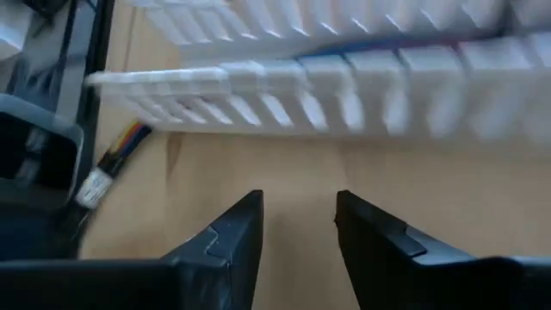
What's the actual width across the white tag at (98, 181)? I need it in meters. About 0.012 meters.
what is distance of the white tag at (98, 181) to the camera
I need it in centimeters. About 15.6 centimeters.
